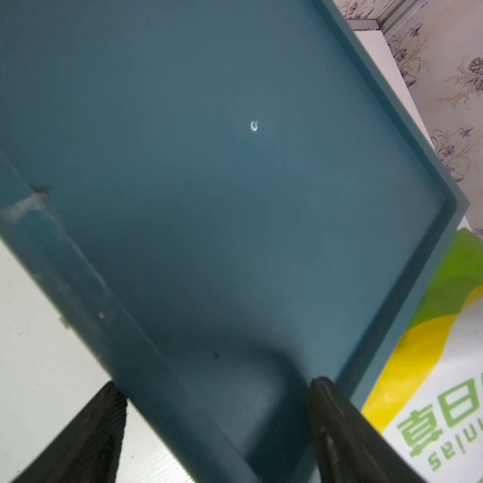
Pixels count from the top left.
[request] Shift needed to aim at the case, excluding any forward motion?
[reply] 17 millimetres left, 65 millimetres up.
